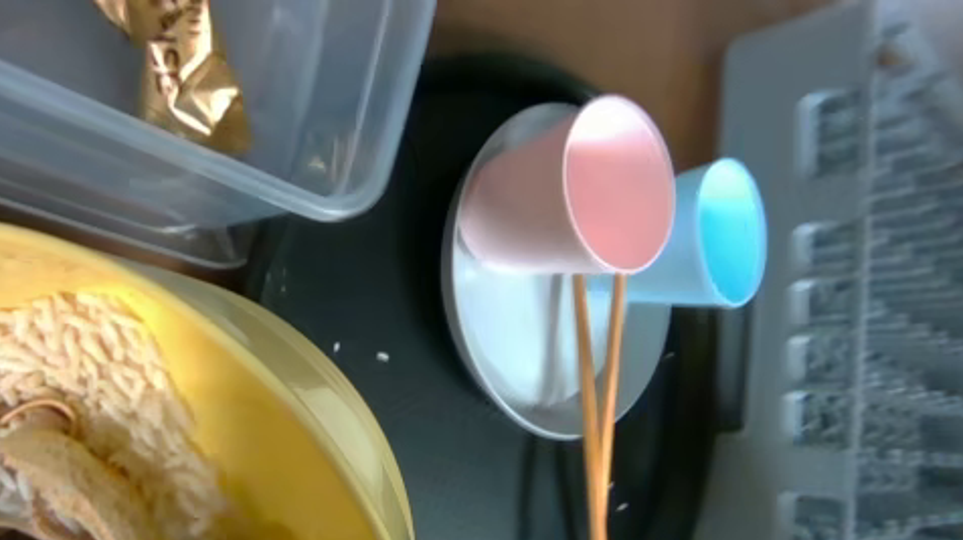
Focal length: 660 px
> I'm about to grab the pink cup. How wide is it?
Approximately 6 cm.
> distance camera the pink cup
Approximately 27 cm.
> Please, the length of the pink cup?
Approximately 10 cm.
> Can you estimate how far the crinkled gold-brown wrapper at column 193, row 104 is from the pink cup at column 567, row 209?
Approximately 15 cm.
